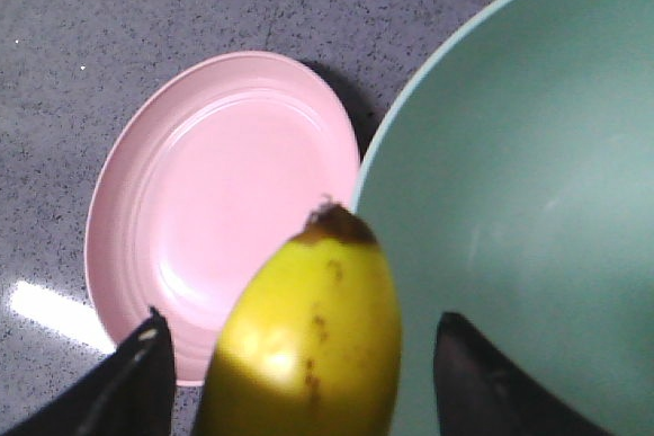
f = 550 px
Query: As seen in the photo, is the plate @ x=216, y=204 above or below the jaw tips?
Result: above
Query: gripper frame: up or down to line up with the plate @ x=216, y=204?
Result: down
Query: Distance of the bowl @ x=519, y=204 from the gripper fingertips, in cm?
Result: approximately 14.8 cm
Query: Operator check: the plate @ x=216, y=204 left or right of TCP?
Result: left
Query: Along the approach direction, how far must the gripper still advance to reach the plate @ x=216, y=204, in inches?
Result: approximately 8.6 in
